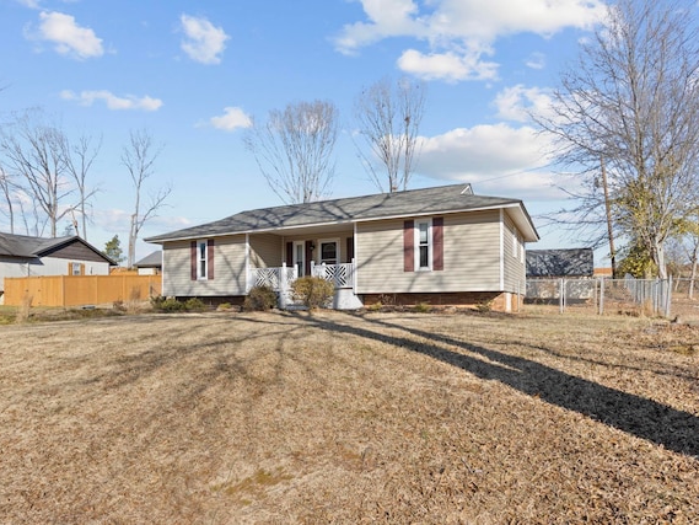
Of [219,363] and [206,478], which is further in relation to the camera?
[219,363]

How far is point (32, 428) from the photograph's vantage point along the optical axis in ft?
15.9

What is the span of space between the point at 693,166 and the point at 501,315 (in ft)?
33.8

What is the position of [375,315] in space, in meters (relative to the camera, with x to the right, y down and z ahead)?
(0.70, 1.45, 12.89)

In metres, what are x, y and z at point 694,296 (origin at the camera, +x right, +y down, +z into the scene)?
(22.75, 2.27, 31.34)

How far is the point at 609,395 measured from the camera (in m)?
4.90

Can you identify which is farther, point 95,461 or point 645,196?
point 645,196

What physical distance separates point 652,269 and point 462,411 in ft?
72.1

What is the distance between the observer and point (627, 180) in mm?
18364

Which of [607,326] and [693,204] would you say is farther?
[693,204]

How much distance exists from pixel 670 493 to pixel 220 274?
57.2 ft

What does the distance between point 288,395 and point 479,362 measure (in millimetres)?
2649

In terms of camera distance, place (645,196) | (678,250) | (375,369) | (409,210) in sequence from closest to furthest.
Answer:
(375,369), (409,210), (645,196), (678,250)

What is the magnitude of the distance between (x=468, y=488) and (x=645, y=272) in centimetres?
2349

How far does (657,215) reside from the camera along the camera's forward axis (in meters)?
17.6

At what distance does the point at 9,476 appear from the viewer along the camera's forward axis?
4.00m

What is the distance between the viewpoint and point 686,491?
3121 millimetres

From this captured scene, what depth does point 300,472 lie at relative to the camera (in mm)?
3784

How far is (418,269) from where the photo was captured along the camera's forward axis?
15042mm

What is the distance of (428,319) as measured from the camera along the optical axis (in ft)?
37.4

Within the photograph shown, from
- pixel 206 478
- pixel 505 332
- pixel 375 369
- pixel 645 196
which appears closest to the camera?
pixel 206 478

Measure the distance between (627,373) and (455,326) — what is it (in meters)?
4.20

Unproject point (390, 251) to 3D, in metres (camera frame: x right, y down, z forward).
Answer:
(1.33, -0.36, 15.56)
